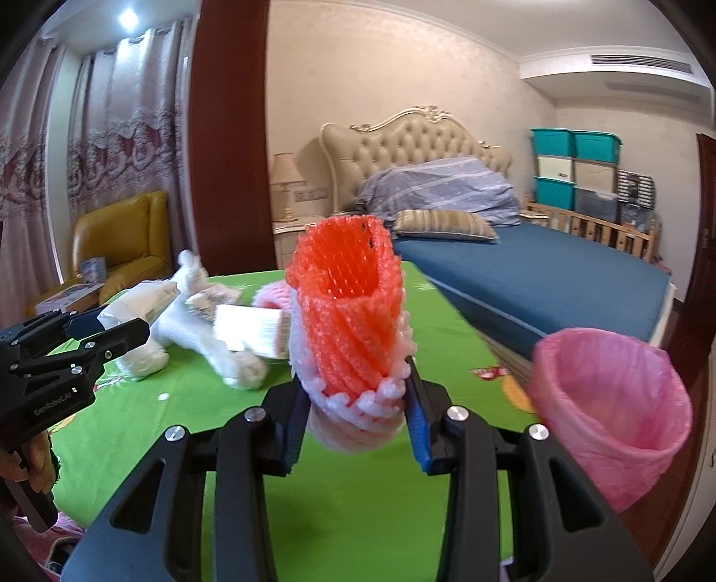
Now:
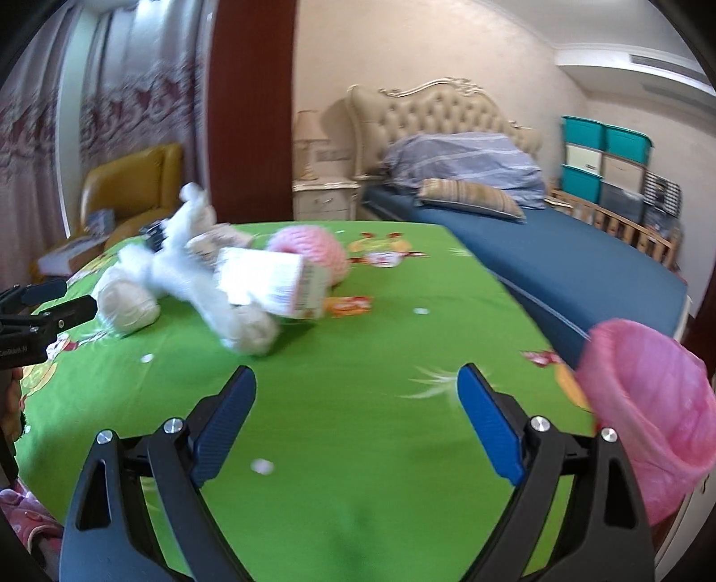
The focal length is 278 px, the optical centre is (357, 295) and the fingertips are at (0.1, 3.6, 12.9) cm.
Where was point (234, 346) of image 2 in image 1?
[235, 383]
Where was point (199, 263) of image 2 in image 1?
[199, 316]
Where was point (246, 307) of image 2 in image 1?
[242, 352]
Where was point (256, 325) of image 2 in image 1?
[250, 366]
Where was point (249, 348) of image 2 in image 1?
[246, 384]
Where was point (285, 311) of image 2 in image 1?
[272, 354]
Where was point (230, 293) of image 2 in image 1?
[227, 341]
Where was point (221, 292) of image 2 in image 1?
[221, 341]
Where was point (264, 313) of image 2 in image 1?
[256, 356]
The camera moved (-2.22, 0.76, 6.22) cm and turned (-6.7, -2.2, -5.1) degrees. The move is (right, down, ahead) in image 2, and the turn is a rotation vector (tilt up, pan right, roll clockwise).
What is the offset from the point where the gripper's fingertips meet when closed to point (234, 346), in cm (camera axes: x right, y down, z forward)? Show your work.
In image 1: (235, 383)
Lens distortion: too large to triangulate
Estimated depth ≈ 19.4 cm
Right of the camera ≈ -9.4 cm
Down from the camera ≈ 3.9 cm
From the fingertips = (right, down, depth) − fingertips = (-9.4, 3.9, 19.4) − (0.1, 3.6, 12.9) = (-9.5, 0.3, 6.5) cm
Between the fingers? no
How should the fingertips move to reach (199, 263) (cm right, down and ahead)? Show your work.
In image 1: (199, 316)
Lens distortion: too large to triangulate
Estimated depth ≈ 26.9 cm
Right of the camera ≈ -17.4 cm
Down from the camera ≈ -3.5 cm
From the fingertips = (right, down, depth) − fingertips = (-17.4, -3.5, 26.9) − (0.1, 3.6, 12.9) = (-17.5, -7.1, 14.0) cm
Between the fingers? no
